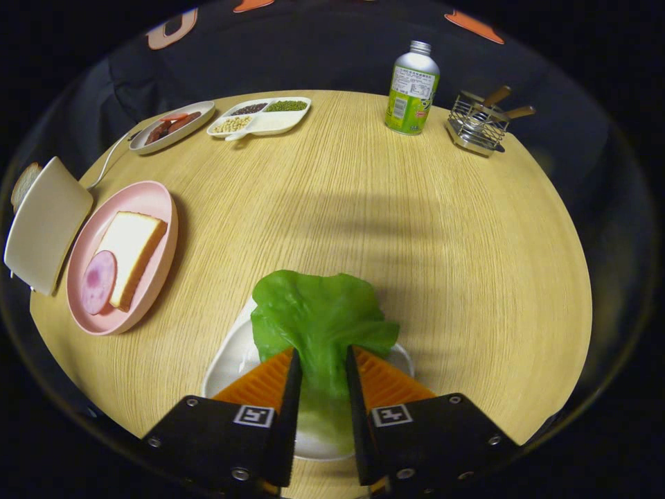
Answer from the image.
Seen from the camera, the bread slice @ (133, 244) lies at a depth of 165 mm.
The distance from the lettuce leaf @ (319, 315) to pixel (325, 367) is 39 mm.
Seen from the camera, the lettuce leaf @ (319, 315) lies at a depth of 140 mm.
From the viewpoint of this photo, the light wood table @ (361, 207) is 217 mm away.
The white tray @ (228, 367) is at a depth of 140 mm.
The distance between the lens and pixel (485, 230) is 206 mm.
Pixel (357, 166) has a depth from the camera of 246 mm.
